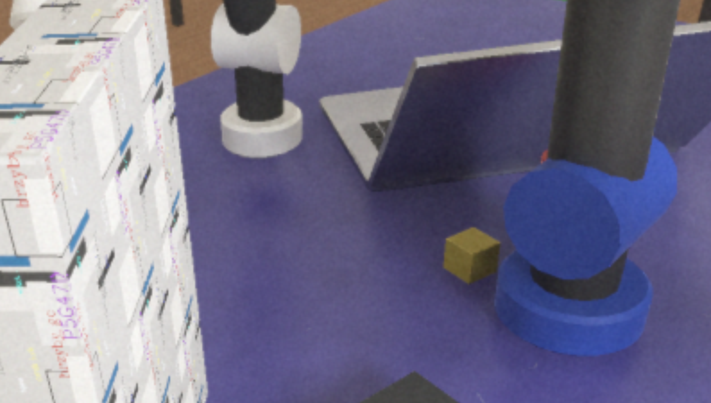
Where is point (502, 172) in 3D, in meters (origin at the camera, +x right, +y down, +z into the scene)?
(0.138, -0.026, 0.833)

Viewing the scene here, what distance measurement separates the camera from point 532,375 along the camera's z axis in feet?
1.926

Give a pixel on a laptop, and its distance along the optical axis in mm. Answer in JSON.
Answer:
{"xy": [513, 104], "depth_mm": 716}

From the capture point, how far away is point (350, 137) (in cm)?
88.4

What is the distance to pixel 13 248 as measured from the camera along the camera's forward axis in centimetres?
26.7

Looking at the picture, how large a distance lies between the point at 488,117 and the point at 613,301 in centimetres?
19.7

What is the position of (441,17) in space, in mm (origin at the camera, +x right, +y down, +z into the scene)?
(119, -264, 1251)

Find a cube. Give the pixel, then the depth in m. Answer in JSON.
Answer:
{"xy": [471, 255], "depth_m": 0.664}

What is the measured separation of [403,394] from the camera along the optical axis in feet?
1.715

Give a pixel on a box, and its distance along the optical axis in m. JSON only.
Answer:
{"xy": [70, 300], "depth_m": 0.278}

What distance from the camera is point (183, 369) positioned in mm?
475

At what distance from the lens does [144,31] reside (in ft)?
1.260

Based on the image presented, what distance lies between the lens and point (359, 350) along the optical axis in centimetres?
60.5

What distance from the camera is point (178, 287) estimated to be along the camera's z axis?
460 mm
